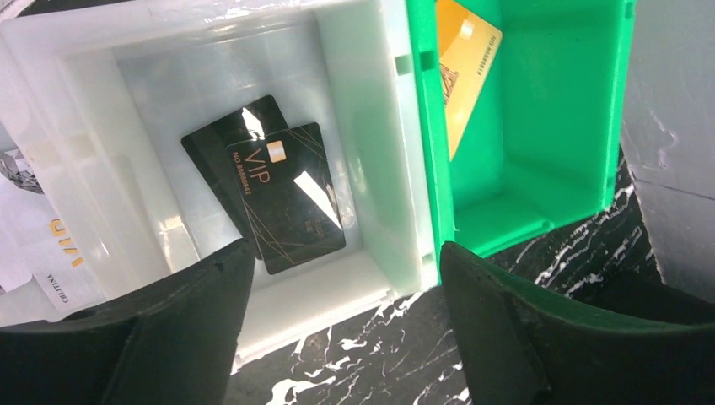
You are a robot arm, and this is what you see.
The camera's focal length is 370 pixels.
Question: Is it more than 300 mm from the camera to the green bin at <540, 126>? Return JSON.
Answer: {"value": false}

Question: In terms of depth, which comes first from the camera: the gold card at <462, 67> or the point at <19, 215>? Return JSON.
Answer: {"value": "point at <19, 215>"}

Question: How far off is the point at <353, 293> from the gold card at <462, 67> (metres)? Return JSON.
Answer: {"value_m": 0.155}

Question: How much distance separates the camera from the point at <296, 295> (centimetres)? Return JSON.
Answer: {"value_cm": 22.3}

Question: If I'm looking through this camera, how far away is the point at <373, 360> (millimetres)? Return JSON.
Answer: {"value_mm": 296}

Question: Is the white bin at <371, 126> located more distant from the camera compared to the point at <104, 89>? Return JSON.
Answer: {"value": true}

